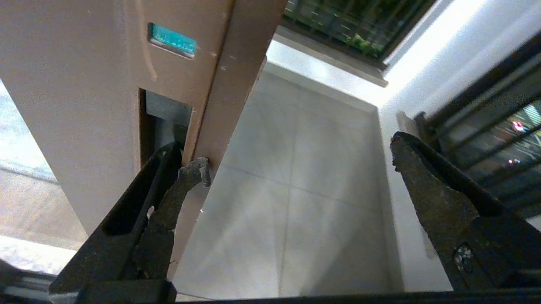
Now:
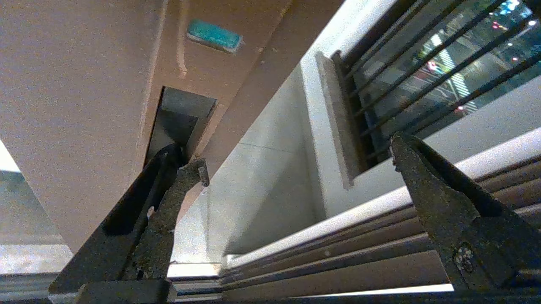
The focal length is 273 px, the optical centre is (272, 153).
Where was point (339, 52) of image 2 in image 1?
[423, 114]
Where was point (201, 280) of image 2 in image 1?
out of view
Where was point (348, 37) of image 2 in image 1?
[434, 100]
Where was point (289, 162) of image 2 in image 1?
[364, 219]
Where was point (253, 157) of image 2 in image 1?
[329, 210]
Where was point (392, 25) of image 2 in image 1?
[488, 92]
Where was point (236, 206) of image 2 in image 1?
[309, 259]
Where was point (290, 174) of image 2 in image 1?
[364, 232]
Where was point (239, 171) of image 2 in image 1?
[315, 222]
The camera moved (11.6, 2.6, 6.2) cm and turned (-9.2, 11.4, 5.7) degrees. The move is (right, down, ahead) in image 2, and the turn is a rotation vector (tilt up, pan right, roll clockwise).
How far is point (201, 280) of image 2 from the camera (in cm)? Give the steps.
Same point in image 1: out of view, so can't triangulate
Depth by eye ≈ 107.4 cm
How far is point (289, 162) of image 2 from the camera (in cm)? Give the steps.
Same point in image 1: (364, 219)
Lens distortion: small
Without the rotation = (364, 219) rotated by (9.2, -11.4, -5.7) degrees = (309, 166)
Parallax in x = 309 - 289 = 20 px
Pixels from centre = 309 - 272 = 37 px
Depth = (focal length * move right - pixels from centre * move ahead) / parallax = (273 * 11.6 - 37 * 6.2) / 20 = (3166.8 - 229.4) / 20 = 2937.4 / 20 = 146.9 cm
